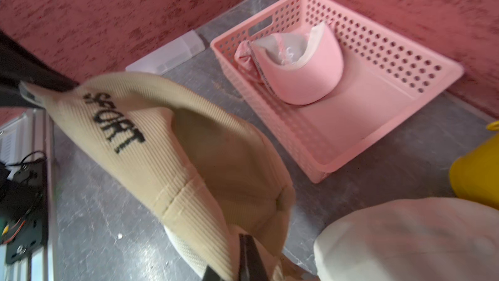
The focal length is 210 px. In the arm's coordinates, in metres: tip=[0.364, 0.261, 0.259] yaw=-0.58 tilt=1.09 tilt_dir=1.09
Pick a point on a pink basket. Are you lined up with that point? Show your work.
Pink basket: pixel (395, 74)
Where the gripper would land if lowered vertically: (233, 248)
Error right in the picture ≈ 0.258 m
Error up in the picture ≈ 0.284 m
Picture right, in the arm's axes = (cos(yaw), sin(yaw)) = (cos(-0.58), sin(-0.58)) = (0.836, -0.548)
Picture up, in the arm's axes = (-sin(yaw), cos(yaw)) = (0.548, 0.836)
Move = error right * picture right + error up * picture up = 0.258 * (0.836, -0.548) + 0.284 * (0.548, 0.836) = (0.371, 0.096) m
Goal = tip + move = (0.364, 0.261) + (0.371, 0.096) = (0.735, 0.357) m
Length of the move = sqrt(0.371^2 + 0.096^2) = 0.383 m
Lined up (within 0.02 m)? 0.383 >= 0.02, so no
